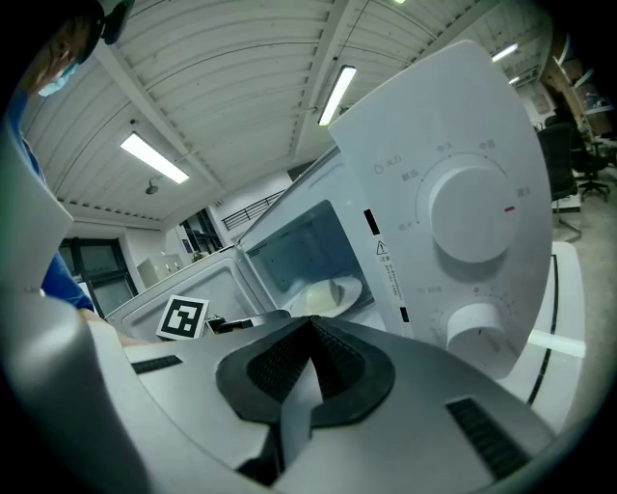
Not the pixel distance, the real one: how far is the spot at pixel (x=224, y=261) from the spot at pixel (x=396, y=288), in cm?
approximately 34.0 centimeters
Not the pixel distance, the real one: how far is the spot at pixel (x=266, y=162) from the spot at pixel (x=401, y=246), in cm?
approximately 400.6 centimeters
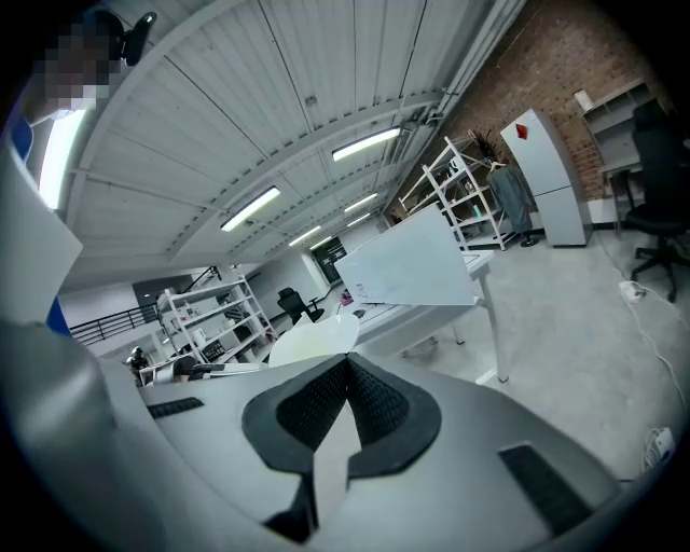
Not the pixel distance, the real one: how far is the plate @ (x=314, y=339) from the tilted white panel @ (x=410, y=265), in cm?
approximately 33.1 centimeters
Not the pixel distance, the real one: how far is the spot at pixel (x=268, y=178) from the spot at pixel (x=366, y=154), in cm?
approximately 219.1 centimeters
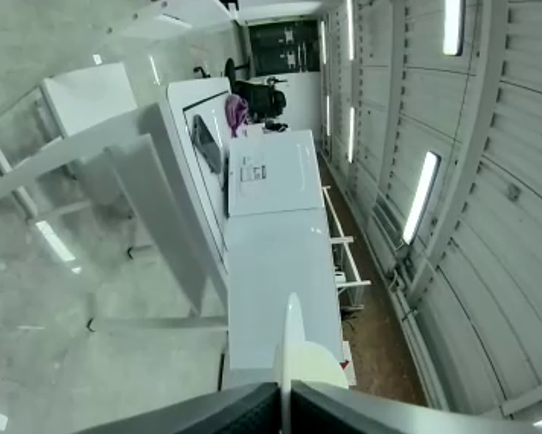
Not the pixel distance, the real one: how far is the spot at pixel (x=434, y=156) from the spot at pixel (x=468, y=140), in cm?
approximately 38.7 centimeters
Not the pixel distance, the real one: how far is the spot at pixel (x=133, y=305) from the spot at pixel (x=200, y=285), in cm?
approximately 67.6 centimeters
